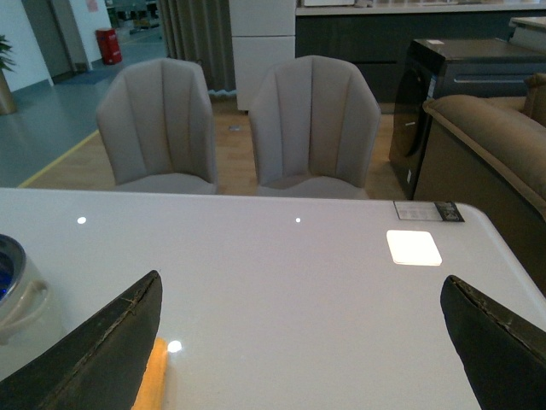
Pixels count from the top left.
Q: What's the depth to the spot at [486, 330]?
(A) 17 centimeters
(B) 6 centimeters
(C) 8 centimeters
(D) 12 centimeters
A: (C)
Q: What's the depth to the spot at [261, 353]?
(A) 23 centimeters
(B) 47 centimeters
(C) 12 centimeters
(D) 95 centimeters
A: (B)
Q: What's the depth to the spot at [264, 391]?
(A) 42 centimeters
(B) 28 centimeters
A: (A)
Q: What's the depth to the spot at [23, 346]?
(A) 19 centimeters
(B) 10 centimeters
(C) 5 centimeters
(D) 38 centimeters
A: (D)
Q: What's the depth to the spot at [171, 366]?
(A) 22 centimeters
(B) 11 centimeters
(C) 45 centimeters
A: (C)
